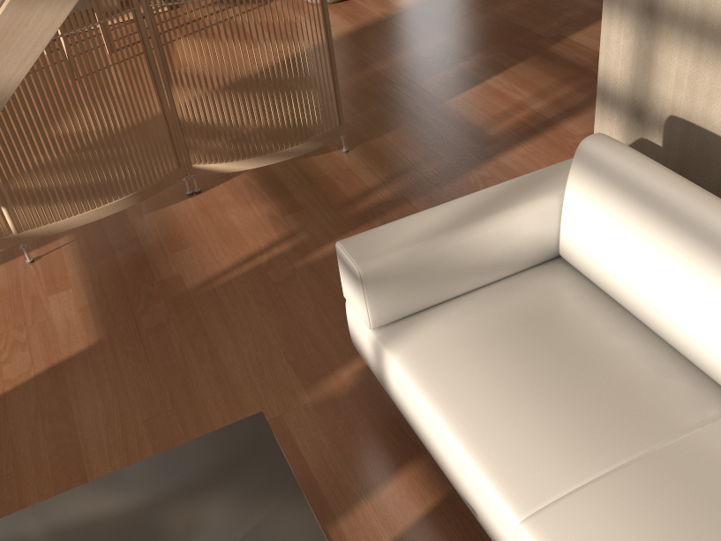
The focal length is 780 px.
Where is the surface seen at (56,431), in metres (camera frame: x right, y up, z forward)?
(-0.97, -0.51, 2.49)

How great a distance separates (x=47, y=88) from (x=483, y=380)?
6.79ft

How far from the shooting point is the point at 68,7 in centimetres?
184

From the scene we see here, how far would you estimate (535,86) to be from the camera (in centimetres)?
410

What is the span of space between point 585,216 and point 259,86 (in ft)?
9.31

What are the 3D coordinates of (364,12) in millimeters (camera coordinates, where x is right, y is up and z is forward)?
(24, 1749, 5322)

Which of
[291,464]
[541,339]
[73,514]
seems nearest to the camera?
[73,514]

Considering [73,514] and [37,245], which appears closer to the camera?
[73,514]

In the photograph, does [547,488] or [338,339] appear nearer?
[547,488]

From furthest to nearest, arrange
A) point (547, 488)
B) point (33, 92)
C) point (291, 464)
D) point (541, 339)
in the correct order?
1. point (33, 92)
2. point (291, 464)
3. point (541, 339)
4. point (547, 488)

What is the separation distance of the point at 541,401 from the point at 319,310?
116 centimetres

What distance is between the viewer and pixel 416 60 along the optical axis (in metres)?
4.56

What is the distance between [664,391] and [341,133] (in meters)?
2.23

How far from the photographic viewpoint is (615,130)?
2.64 m

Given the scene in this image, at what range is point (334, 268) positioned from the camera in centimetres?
302

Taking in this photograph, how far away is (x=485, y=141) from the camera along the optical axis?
368 centimetres

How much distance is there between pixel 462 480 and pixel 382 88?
2.91 metres

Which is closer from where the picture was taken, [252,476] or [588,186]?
[252,476]

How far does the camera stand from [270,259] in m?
3.12

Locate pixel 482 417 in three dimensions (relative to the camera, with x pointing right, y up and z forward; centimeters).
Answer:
(28, -34, 182)

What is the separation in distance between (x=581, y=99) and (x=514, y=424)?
8.43 ft

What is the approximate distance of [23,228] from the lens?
3207 millimetres

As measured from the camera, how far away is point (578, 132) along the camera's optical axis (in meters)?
3.65
